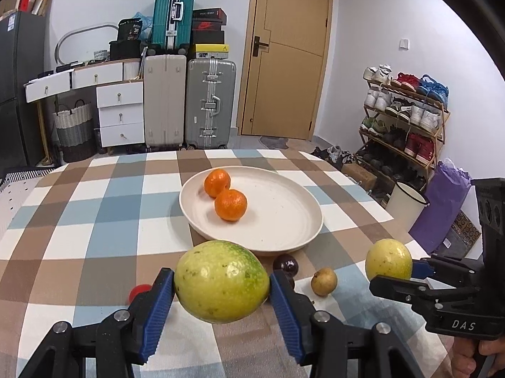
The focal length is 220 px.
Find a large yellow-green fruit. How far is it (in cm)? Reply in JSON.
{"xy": [220, 282], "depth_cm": 9.9}
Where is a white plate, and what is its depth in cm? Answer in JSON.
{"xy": [281, 219], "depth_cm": 29.8}
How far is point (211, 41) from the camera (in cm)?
122.1
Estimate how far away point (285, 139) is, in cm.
218.0
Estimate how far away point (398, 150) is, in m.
1.038
